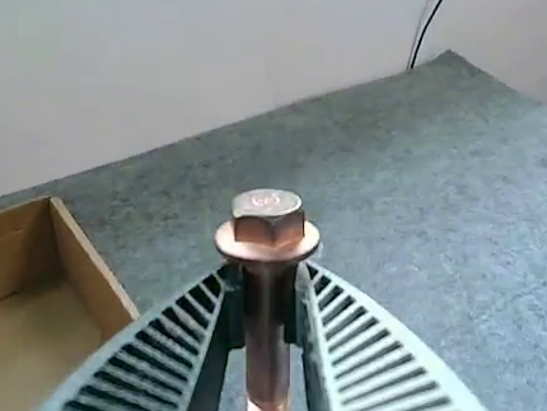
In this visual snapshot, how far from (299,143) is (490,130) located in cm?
20.5

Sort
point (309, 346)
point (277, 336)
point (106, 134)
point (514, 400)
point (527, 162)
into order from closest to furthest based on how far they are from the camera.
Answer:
point (309, 346), point (277, 336), point (514, 400), point (106, 134), point (527, 162)

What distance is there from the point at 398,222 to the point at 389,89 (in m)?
0.24

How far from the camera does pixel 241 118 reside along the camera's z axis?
1.875ft

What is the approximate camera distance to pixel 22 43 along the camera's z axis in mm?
400

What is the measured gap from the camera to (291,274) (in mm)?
116

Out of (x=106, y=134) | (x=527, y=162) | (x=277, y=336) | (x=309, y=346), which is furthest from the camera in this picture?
(x=527, y=162)

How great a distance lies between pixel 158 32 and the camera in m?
0.46

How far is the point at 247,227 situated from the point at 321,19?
48.8 centimetres

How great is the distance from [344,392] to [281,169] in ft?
1.43

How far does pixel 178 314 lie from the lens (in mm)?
107

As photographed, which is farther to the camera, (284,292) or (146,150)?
(146,150)

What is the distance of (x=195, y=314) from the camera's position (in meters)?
0.11

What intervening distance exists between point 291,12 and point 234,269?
0.46 metres

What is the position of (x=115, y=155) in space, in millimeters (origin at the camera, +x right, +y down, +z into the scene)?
(-139, -44, 505)

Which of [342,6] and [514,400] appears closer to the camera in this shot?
[514,400]

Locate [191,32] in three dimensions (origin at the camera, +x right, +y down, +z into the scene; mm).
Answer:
(-69, -145, 478)

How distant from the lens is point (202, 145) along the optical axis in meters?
0.54

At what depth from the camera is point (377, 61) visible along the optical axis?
64.7cm

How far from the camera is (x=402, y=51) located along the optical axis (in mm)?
665

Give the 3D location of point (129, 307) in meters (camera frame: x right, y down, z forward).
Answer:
(-0.073, 0.051, 0.293)

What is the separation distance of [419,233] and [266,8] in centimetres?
24.1
